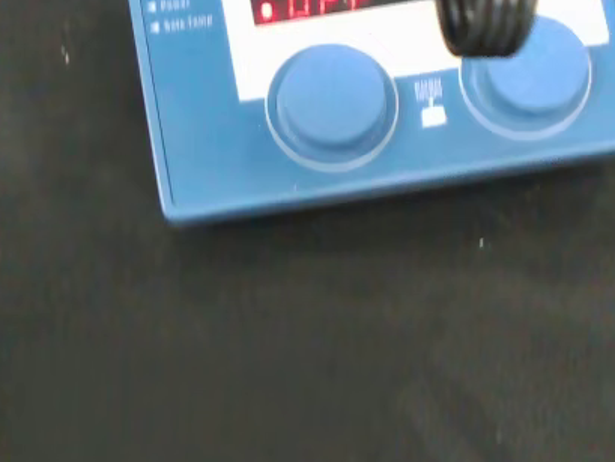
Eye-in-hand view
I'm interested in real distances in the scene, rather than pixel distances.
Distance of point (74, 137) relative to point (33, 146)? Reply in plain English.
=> The distance from point (33, 146) to point (74, 137) is 1.4 centimetres.
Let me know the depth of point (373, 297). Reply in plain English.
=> In camera coordinates, point (373, 297) has a depth of 29.5 centimetres.
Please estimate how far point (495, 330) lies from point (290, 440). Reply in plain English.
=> The straight-line distance between point (495, 330) and point (290, 440) is 7.3 centimetres.
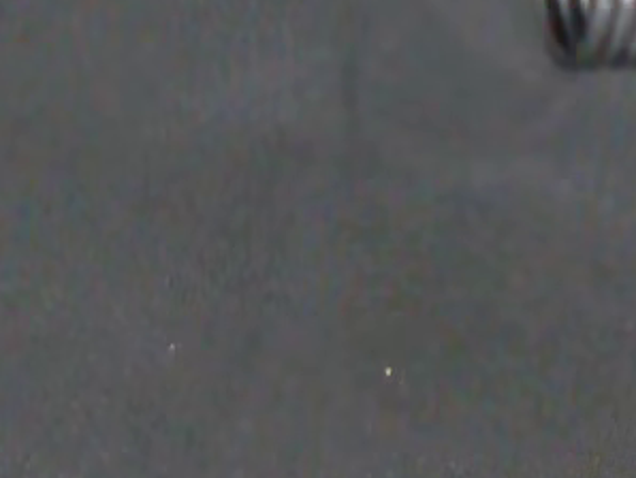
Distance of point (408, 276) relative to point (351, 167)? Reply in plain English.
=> The distance from point (351, 167) to point (408, 276) is 2.2 centimetres.
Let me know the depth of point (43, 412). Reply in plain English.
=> In camera coordinates, point (43, 412) has a depth of 22.4 centimetres.
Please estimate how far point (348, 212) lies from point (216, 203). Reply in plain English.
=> The straight-line distance between point (348, 212) and point (216, 203) is 2.3 centimetres.
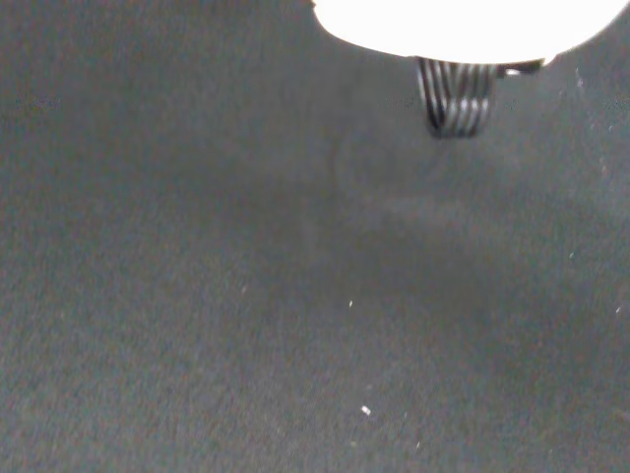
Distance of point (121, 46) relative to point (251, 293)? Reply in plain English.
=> The distance from point (251, 293) to point (121, 46) is 10.3 centimetres.
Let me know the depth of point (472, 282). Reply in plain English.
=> In camera coordinates, point (472, 282) has a depth of 20.8 centimetres.
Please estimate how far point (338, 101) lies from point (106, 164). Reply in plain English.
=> The straight-line distance between point (338, 101) and point (106, 164) is 8.7 centimetres.
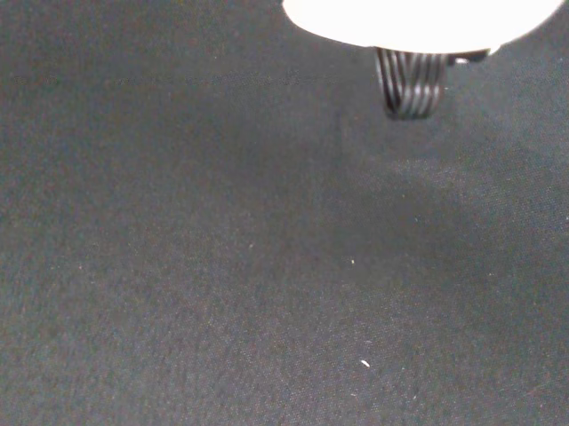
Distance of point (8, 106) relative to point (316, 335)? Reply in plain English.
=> The distance from point (316, 335) to point (8, 106) is 14.6 centimetres.
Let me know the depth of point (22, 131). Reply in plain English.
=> In camera coordinates, point (22, 131) has a depth of 21.0 centimetres.
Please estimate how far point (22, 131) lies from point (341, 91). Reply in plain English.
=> The straight-line distance between point (22, 131) and point (341, 91) is 12.2 centimetres.
